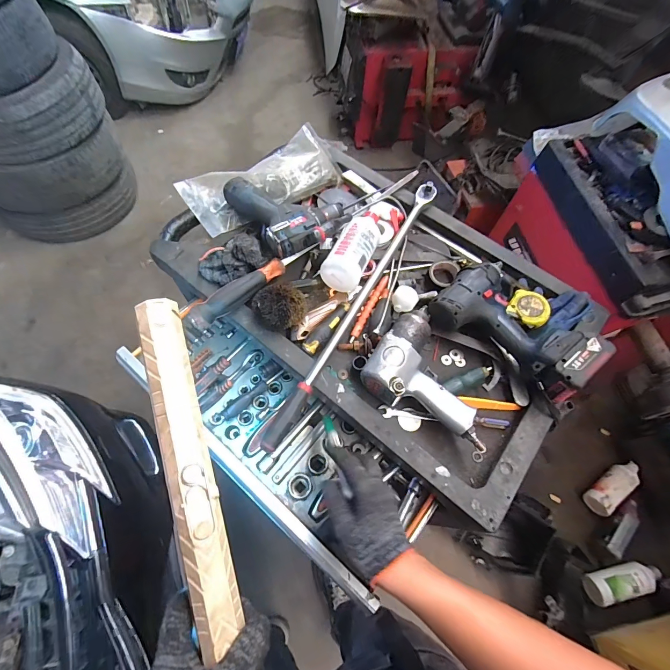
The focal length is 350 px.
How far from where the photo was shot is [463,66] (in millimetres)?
2023

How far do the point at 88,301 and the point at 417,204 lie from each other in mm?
1766

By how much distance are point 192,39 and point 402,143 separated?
1450 mm

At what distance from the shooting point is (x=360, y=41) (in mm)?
1884

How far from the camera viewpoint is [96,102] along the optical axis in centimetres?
149.9

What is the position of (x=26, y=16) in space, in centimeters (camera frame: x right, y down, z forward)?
(-107.0, -110.2, 119.5)

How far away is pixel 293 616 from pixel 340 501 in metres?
1.09

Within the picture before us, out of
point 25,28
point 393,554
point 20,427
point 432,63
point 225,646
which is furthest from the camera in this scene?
point 432,63

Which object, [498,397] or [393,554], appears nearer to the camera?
[393,554]

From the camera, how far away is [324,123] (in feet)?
8.12

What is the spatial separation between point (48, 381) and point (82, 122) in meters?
1.10

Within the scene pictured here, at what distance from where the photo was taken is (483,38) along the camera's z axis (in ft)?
5.96

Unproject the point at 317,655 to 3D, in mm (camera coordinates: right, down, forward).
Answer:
(-60, 1096, 1179)

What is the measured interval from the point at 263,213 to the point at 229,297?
170 mm

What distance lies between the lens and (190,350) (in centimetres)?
65.1

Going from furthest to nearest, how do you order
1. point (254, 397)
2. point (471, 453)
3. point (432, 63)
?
point (432, 63) → point (254, 397) → point (471, 453)

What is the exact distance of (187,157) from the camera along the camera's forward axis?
2090mm

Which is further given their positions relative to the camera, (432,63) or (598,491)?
(432,63)

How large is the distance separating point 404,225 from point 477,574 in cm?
122.6

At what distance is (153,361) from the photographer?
1.123 ft

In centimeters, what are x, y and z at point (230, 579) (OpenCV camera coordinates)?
(-10.0, 23.3, 33.0)

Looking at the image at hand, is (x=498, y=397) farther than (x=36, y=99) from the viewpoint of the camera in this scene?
No

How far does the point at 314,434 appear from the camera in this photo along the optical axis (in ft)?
1.94
